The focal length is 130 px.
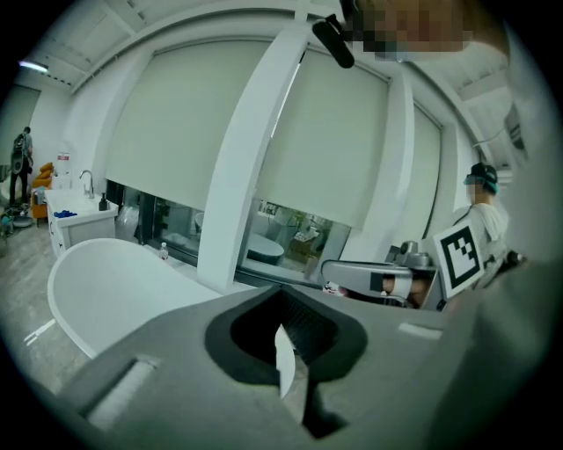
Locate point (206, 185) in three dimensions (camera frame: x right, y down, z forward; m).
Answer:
(-0.495, -0.252, 0.787)

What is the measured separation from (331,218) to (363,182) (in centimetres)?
35.3

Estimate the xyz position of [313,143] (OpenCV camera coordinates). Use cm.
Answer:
(20.6, -51.8, 77.5)

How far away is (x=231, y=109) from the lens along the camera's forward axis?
0.707 metres

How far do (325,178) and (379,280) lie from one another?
796 millimetres

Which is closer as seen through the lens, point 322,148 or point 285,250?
point 322,148

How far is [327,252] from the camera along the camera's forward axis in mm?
1169

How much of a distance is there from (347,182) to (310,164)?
0.275 metres

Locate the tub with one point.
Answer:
[106,281]

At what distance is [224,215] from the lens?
0.676m

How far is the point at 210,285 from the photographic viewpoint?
2.452ft

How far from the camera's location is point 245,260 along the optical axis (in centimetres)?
120.7

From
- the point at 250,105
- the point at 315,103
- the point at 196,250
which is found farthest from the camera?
the point at 196,250

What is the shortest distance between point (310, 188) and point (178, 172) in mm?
922

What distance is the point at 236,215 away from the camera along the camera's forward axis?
0.678 meters

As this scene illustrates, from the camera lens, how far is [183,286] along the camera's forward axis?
67.3cm

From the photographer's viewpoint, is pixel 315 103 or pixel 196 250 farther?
pixel 196 250

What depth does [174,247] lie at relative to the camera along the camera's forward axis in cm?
107.2
